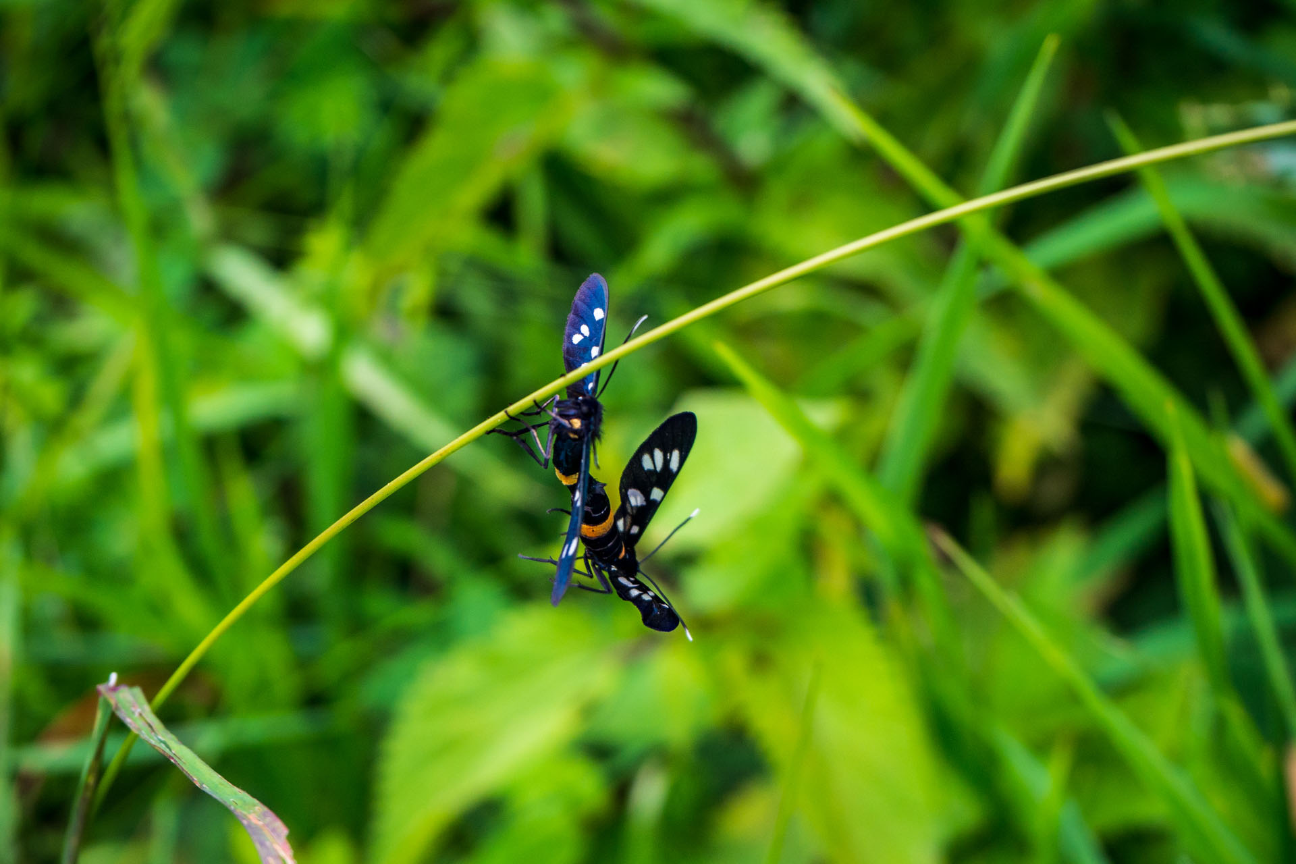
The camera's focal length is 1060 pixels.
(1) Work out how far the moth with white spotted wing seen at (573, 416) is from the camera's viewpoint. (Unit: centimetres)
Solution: around 11.3 cm
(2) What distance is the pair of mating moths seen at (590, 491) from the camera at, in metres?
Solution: around 0.110 m
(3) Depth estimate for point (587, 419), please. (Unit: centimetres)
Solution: around 11.2 cm
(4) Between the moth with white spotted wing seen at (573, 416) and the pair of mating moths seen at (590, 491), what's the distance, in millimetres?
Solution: around 9 mm
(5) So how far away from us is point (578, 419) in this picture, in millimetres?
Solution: around 113 mm
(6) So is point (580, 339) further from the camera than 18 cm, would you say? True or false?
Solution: false
